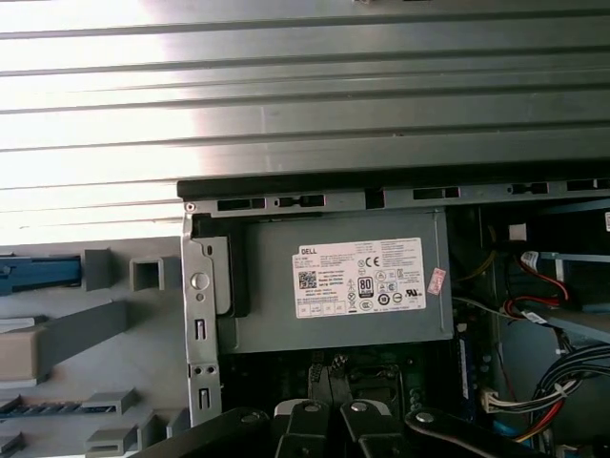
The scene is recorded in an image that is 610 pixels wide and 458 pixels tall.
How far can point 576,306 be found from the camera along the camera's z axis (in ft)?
0.95

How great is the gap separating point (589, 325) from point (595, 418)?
7.73 inches

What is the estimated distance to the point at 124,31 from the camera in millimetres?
381

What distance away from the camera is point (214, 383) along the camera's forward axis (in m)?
0.21

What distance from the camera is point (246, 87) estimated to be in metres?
0.38

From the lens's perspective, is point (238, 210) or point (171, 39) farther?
point (171, 39)

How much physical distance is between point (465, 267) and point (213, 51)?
1.099 feet

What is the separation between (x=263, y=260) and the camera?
0.726ft

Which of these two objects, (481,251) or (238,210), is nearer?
(238,210)

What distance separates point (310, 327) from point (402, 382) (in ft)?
0.61

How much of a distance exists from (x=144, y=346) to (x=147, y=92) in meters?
0.26

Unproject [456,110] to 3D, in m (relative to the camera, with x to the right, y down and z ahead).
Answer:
(0.156, -0.126, 0.386)

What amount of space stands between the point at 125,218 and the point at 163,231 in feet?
0.13

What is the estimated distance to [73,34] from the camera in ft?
1.25

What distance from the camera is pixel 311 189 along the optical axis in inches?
8.34

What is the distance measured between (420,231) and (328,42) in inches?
10.10

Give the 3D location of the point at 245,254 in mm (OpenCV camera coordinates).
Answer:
(-35, 12, 221)

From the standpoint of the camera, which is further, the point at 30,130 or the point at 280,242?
the point at 30,130

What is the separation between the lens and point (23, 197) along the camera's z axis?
37.6 centimetres

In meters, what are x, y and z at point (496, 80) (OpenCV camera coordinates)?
(0.198, -0.158, 0.387)

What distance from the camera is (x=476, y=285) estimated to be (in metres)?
0.37
